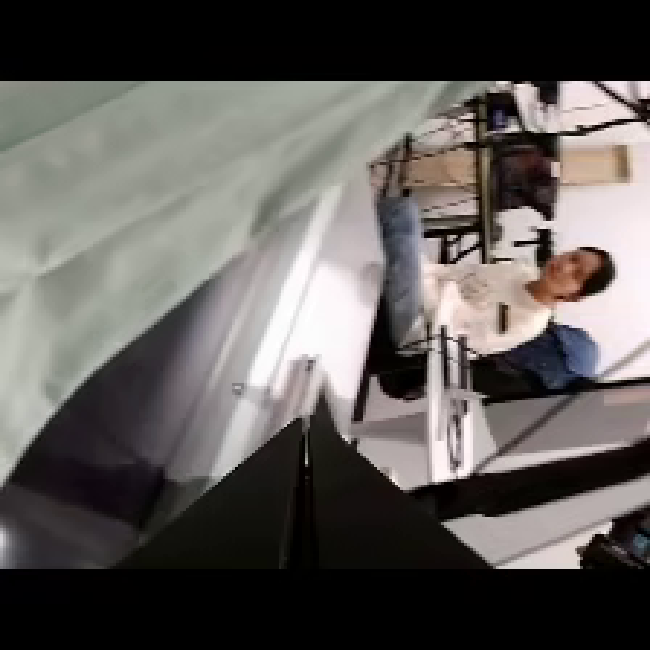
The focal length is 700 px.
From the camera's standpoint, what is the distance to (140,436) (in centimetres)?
45.2

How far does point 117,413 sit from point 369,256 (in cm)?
60.7

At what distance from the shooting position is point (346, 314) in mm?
860

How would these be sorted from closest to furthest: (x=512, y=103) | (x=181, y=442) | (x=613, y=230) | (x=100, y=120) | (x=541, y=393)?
(x=100, y=120) → (x=181, y=442) → (x=541, y=393) → (x=512, y=103) → (x=613, y=230)

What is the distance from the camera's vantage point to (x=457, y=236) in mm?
2981

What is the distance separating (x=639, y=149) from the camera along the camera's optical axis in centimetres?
420.8

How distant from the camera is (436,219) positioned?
310.3 cm

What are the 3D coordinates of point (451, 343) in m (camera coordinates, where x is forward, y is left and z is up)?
(1.674, -0.355, -0.020)

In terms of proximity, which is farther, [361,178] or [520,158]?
[520,158]

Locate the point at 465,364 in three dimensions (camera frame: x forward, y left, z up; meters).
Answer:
(1.776, -0.414, -0.073)

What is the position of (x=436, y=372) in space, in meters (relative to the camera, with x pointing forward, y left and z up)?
(1.556, -0.298, -0.084)

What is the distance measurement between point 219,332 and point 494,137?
2.21 m

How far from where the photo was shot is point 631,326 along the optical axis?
3.39 metres

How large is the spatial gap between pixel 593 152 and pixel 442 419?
131.65 inches

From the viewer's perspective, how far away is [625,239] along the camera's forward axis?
3774mm

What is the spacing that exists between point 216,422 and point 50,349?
21.5 cm

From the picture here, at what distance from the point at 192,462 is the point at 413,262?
183.6 centimetres

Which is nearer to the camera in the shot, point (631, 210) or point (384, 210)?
point (384, 210)

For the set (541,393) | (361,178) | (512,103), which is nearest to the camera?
(361,178)

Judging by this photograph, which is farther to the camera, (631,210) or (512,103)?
(631,210)

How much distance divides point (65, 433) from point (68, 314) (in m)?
0.07

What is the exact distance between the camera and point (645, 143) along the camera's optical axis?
4.22 m

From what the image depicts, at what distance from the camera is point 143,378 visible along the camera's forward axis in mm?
451
